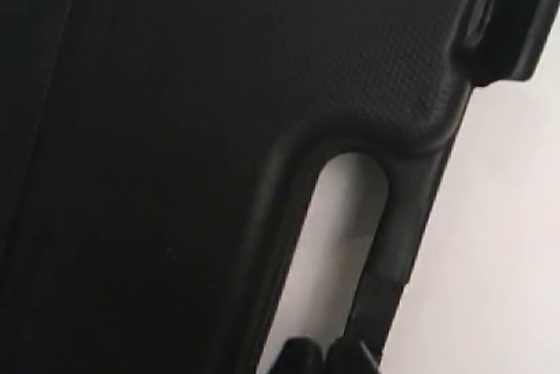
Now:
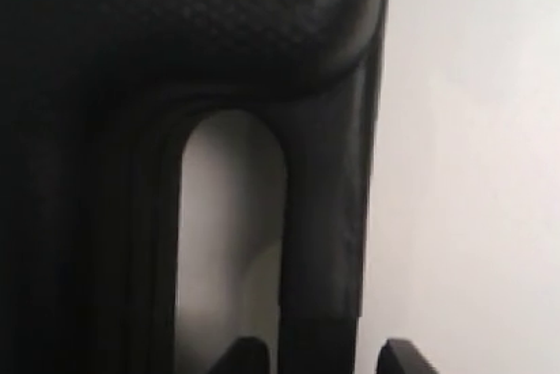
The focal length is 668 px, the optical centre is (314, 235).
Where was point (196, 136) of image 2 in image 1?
[332, 162]
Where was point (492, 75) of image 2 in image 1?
[514, 168]
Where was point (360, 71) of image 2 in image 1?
[440, 153]
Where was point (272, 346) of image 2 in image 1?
[343, 297]
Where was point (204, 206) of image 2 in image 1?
[324, 204]
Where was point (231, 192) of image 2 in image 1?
[342, 200]
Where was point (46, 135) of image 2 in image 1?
[280, 151]
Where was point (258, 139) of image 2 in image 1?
[366, 172]
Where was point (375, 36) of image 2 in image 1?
[452, 137]
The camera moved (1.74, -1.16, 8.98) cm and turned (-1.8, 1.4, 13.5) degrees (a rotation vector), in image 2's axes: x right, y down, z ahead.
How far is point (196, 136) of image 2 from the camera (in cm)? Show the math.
Same point in image 1: (332, 162)
Lens distortion: small
Without the rotation = (332, 162) rotated by (1.8, -1.4, -13.5) degrees = (296, 141)
Parallax in x = 296 − 196 = 100 px
Pixels from centre = 296 − 314 = -18 px
Depth = (focal length × move right − pixels from centre × move ahead) ÷ parallax = (668 × 1.74 − (-18) × 8.98) ÷ 100 = (1162.32 − (-161.64)) ÷ 100 = 1323.96 ÷ 100 = 13.2 cm
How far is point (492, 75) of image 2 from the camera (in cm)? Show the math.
Same point in image 1: (514, 168)
Lens distortion: small
Without the rotation = (514, 168) rotated by (1.8, -1.4, -13.5) degrees = (474, 105)
Parallax in y = 105 − 75 = 30 px
Pixels from centre = 105 − 235 = -130 px
Depth = (focal length × move down − pixels from centre × move ahead) ÷ parallax = (668 × (-1.16) − (-130) × 8.98) ÷ 30 = (-774.88 − (-1167.4)) ÷ 30 = 392.52 ÷ 30 = 13.1 cm
